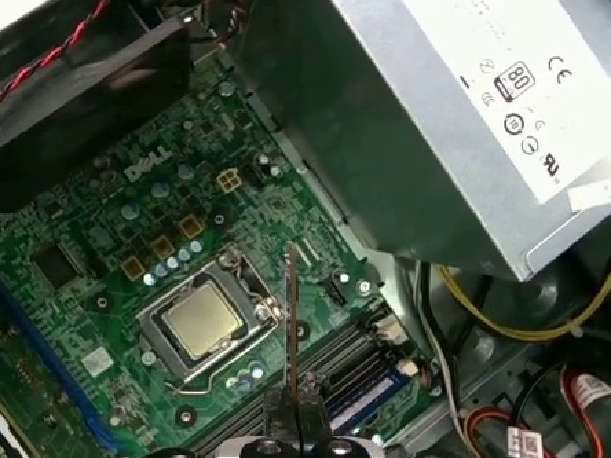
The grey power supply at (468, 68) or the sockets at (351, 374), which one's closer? grey power supply
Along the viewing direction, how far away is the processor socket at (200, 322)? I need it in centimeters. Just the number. 28.4
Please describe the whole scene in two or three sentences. The photo looks into an opened desktop computer, where a green Dell motherboard holds a square metallic processor in its socket. A grey metal power supply with a white label occupies the upper right, and coloured cables lie to the right below it. A dark gripper tool extends upward from the bottom edge of the view, beside the memory slots.
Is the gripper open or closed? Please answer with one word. Closed
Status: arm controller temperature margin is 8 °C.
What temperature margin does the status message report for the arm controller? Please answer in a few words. 8 °C
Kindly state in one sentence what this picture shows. The picture shows the interior of a desktop computer, seen from a camera mounted by a gripper.
